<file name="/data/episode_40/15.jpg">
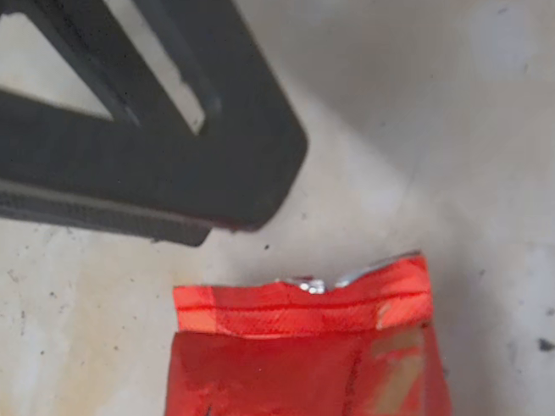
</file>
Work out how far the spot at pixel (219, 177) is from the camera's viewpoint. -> about 0.082 m
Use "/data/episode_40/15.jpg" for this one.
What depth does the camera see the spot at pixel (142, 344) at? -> about 0.144 m
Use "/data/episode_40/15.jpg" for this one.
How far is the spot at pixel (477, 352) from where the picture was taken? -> about 0.114 m
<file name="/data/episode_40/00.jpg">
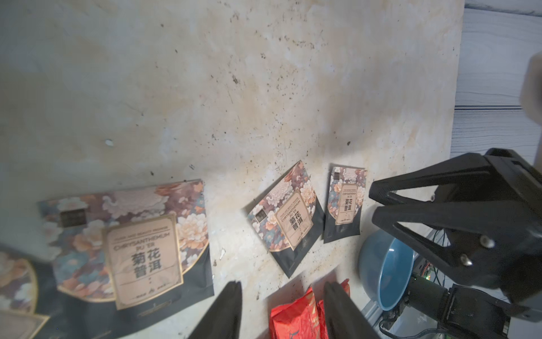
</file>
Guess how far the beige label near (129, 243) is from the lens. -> about 0.119 m
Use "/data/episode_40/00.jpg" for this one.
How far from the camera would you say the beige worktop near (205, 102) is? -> about 0.134 m
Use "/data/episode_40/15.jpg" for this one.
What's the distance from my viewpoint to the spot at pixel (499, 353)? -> about 0.113 m
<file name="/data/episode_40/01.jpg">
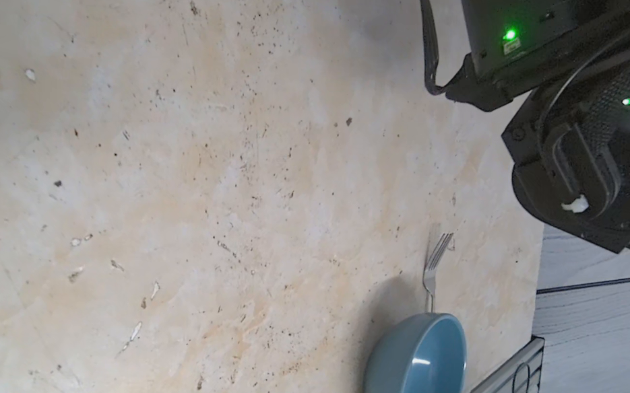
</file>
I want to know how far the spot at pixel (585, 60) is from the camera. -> about 0.245 m
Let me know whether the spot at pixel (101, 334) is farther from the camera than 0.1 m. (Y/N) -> Y
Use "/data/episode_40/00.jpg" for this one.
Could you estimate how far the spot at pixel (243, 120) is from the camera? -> about 0.153 m
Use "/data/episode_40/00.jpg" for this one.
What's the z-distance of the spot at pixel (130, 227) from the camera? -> about 0.118 m
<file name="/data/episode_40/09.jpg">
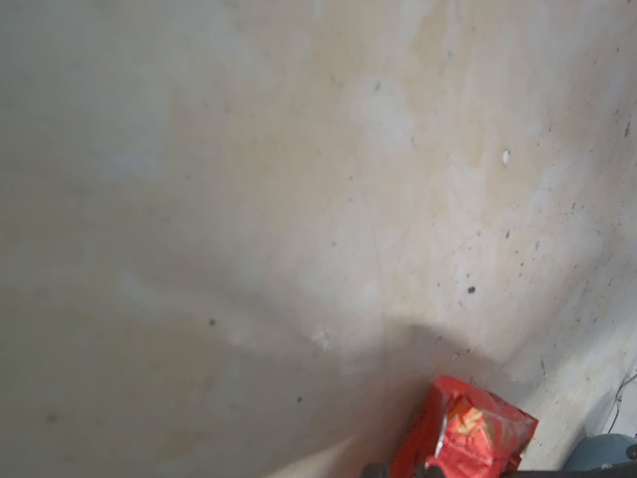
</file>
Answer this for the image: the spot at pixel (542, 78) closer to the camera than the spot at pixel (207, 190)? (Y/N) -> N
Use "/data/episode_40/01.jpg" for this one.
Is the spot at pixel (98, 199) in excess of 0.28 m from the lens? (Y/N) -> N
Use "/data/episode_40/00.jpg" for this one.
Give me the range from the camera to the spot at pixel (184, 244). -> about 0.138 m
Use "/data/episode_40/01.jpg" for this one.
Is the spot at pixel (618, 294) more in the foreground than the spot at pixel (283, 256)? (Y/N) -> N
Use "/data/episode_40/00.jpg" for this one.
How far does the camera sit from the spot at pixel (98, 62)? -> about 0.101 m
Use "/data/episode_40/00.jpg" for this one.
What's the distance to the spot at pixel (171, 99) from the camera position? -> about 0.122 m
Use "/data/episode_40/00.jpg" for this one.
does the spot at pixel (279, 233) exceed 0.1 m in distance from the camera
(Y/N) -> Y
